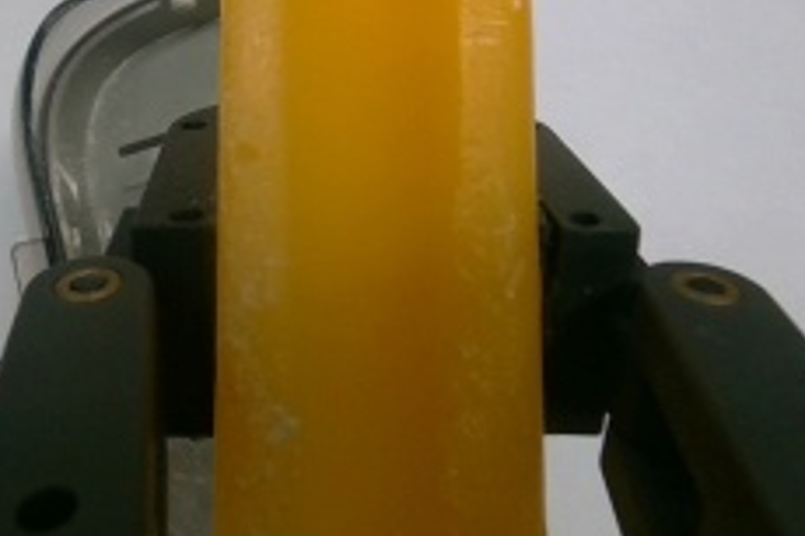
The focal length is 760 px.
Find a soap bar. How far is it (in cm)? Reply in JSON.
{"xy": [379, 271], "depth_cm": 7.5}
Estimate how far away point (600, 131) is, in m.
0.221
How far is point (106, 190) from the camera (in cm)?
17.2
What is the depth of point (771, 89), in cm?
23.3
